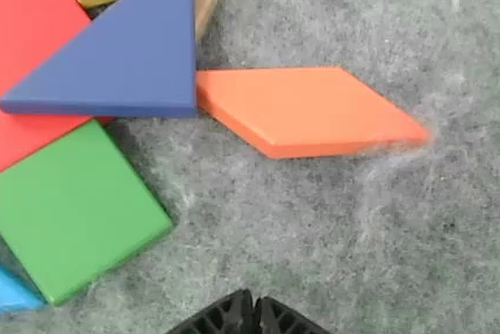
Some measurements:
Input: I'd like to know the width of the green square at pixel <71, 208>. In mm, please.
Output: 35
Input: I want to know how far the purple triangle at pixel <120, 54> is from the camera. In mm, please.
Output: 134
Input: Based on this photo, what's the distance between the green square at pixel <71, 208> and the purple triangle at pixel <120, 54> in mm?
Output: 41
